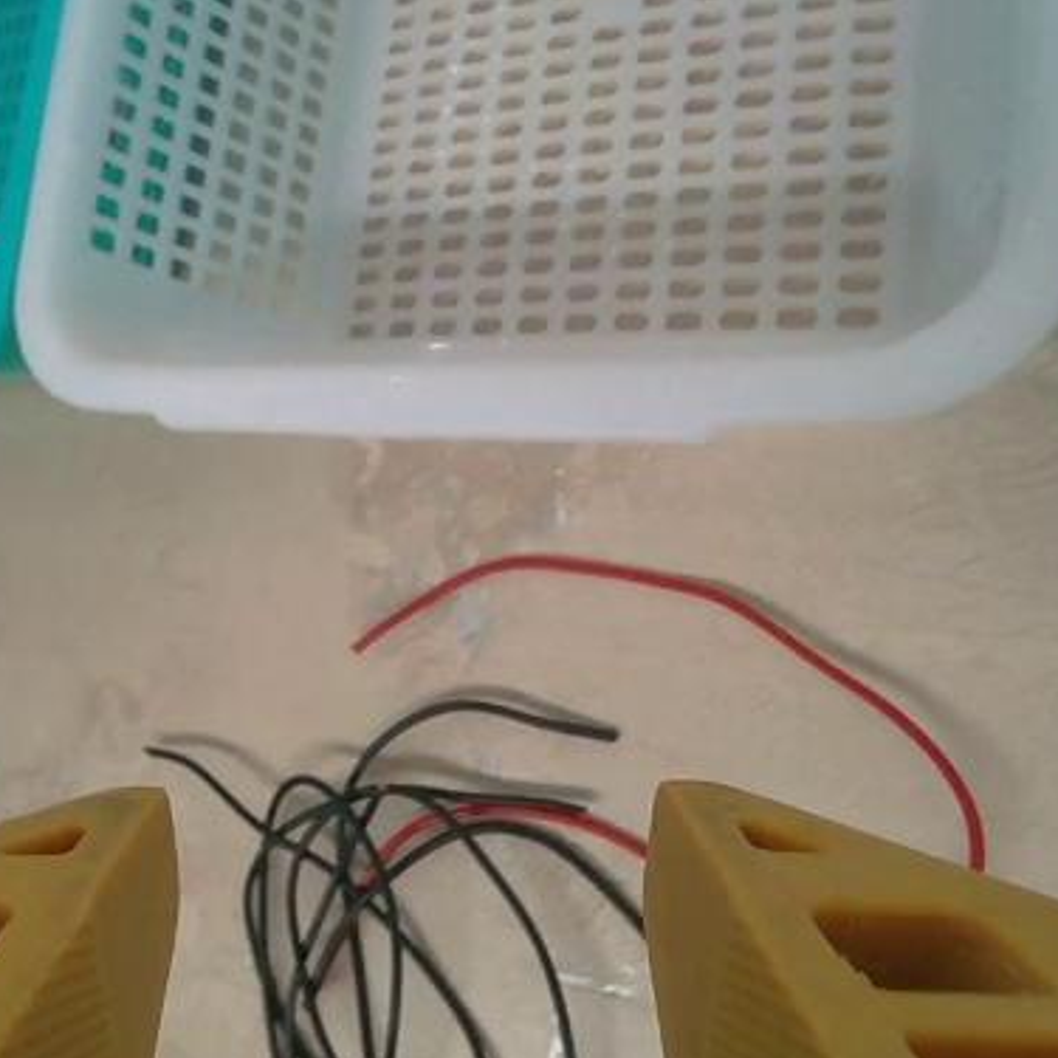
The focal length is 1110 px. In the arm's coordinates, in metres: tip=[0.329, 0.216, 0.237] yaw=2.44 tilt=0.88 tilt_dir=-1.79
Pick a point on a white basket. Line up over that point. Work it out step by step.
White basket: pixel (565, 102)
Spot straight below the gripper: (852, 782)
Gap right in the image ≈ -0.063 m
Gap up in the image ≈ 0.208 m
Image right, in the arm's axes = (cos(yaw), sin(yaw)) = (cos(2.44), sin(2.44)) = (-0.764, 0.645)
Image up, in the arm's axes = (-sin(yaw), cos(yaw)) = (-0.645, -0.764)
Move = gap right × image right + gap up × image up = -0.063 × (-0.764, 0.645) + 0.208 × (-0.645, -0.764) = (-0.086, -0.200) m
New position = tip + move = (0.329, 0.216) + (-0.086, -0.200) = (0.243, 0.016) m
Length of the move = √((-0.086)² + (-0.200)²) = 0.218 m
Already lined up (within 0.02 m)? 0.218 ≥ 0.02, so no
